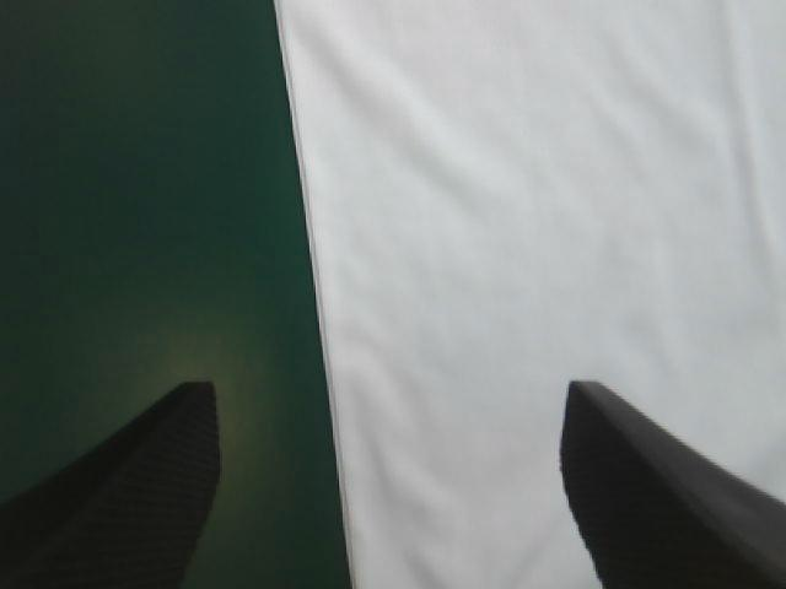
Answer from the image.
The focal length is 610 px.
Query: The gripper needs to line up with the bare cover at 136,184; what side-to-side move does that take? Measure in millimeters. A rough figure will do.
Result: Just about 100 millimeters to the left.
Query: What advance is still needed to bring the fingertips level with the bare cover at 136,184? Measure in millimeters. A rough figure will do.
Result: The bare cover at 136,184: 137 millimeters.
